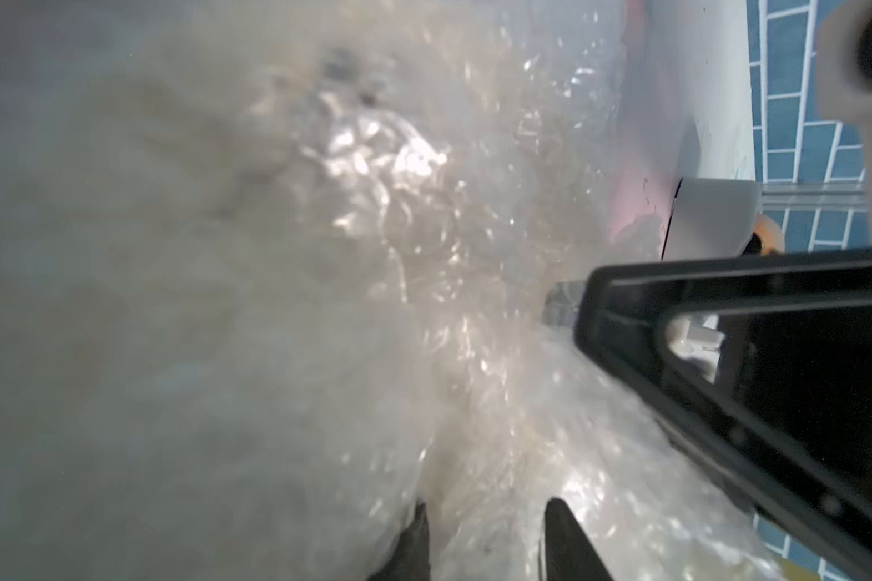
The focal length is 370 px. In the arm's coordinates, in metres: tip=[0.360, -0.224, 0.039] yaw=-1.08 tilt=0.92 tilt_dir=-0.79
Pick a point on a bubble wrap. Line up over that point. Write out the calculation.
Bubble wrap: pixel (286, 185)
Where the gripper would land: (435, 458)
Gap right in the image ≈ -0.032 m
Gap up in the image ≈ 0.072 m
Image right, in the arm's axes = (cos(yaw), sin(yaw)) = (cos(-1.08), sin(-1.08)) = (0.471, -0.882)
Image up, in the arm's axes = (-sin(yaw), cos(yaw)) = (0.882, 0.471)
Move = gap right × image right + gap up × image up = -0.032 × (0.471, -0.882) + 0.072 × (0.882, 0.471) = (0.048, 0.062) m
Goal = tip + move = (0.360, -0.224) + (0.048, 0.062) = (0.408, -0.162) m
Distance to move = √(0.048² + 0.062²) = 0.078 m
Lined up already (within 0.02 m)? 0.078 ≥ 0.02, so no
